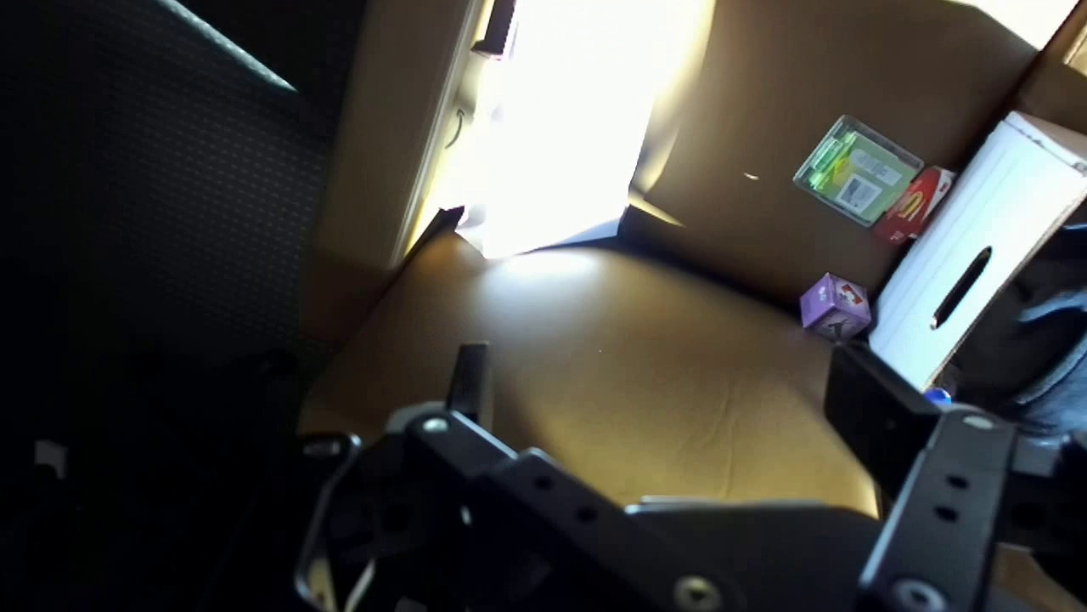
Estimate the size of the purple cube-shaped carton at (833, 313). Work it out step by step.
Physical size: about 8.2 cm
Edge pixels: (824, 337), (847, 281)
Apparent size = sqrt((847 - 824)^2 + (337 - 281)^2) = 61 px
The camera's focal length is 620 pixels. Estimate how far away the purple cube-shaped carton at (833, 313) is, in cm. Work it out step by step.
Depth = focal length * physical size / apparent size = 620 * 8.2 / 61 = 83.3 cm
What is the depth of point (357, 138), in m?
0.618
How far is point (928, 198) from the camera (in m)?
0.773
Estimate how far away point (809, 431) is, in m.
0.660
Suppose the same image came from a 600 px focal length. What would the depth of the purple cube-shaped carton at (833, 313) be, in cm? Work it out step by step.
Depth = focal length * physical size / apparent size = 600 * 8.2 / 61 = 80.7 cm
